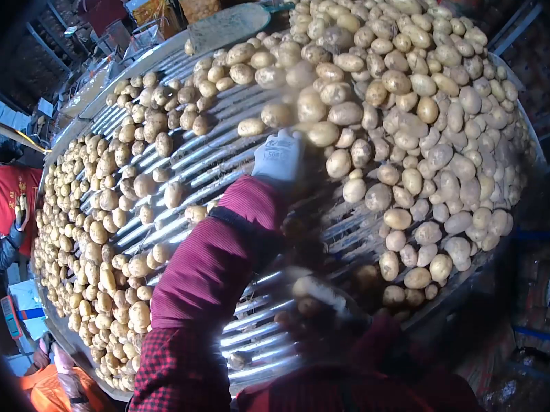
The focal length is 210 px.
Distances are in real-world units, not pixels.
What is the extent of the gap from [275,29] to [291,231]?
0.542 metres

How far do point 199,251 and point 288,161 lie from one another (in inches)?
7.32

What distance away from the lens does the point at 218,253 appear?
0.252 m

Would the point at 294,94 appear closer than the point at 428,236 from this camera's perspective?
No

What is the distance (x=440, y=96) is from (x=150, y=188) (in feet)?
2.076

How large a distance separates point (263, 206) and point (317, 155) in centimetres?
17.7

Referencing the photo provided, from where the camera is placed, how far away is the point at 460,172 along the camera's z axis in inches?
10.90

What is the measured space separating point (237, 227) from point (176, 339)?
162 mm

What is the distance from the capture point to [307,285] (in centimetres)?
27.6

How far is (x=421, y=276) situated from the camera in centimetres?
31.4

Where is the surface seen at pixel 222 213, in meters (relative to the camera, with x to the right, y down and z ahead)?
(-0.073, 0.011, 0.285)

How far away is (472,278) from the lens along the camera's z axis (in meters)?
0.301

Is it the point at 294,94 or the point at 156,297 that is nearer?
the point at 156,297

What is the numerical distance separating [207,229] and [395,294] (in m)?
0.340

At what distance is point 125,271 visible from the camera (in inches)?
15.13

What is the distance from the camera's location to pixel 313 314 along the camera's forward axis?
0.268 m

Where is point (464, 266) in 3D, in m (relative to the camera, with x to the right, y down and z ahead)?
(0.399, 0.129, 0.298)

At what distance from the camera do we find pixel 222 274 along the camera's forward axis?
0.244 m

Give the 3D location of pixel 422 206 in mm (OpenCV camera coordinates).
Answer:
(294, 0, 351)

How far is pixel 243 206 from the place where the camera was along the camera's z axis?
0.926 ft
